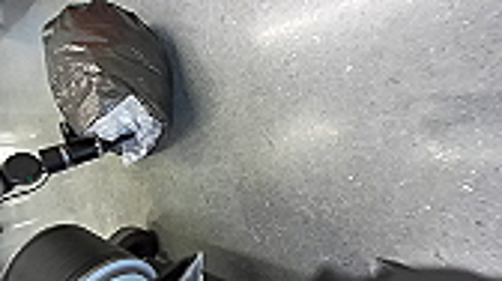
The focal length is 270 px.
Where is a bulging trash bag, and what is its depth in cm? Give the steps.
Pixel: (109, 73)
Opposite edges: (54, 97), (166, 65)
Span in the image = √((166 - 54)² + (97 - 65)²) = 116 px
Actual span ≈ 22.0 cm
Depth = focal length · actual span / span in the image = 270 · 22.0 / 116 = 51.2 cm
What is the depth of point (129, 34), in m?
0.526
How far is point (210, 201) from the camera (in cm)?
60.2
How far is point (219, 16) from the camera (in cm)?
53.3
